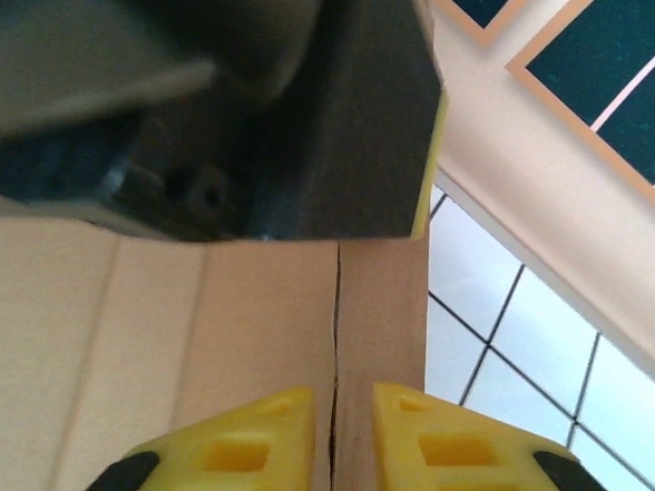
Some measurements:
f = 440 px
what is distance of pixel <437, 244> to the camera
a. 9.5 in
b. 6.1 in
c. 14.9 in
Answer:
c
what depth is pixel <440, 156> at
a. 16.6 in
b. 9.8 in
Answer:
a
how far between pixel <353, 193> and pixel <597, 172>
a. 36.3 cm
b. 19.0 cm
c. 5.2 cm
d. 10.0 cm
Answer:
a
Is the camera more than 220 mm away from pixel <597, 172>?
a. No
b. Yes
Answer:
b
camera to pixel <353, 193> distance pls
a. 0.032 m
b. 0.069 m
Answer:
b
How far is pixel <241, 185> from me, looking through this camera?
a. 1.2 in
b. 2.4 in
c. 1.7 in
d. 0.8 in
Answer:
b
